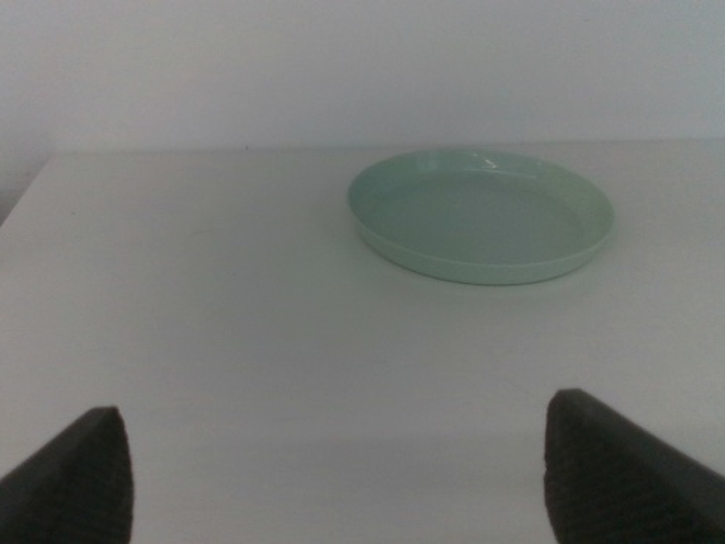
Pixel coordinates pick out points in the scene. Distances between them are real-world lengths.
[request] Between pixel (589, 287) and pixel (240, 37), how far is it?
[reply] roughly 348 mm
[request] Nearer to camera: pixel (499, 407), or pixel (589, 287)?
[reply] pixel (499, 407)
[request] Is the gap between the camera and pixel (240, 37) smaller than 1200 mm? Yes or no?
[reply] yes
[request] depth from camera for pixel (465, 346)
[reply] roughly 386 mm
